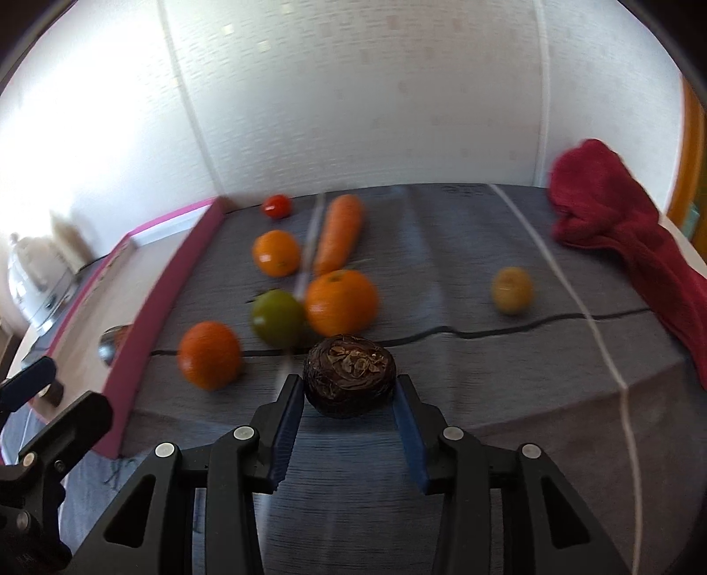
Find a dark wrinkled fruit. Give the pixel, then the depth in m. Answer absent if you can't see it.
(349,376), 0.112 m
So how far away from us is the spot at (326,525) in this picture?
about 0.089 m
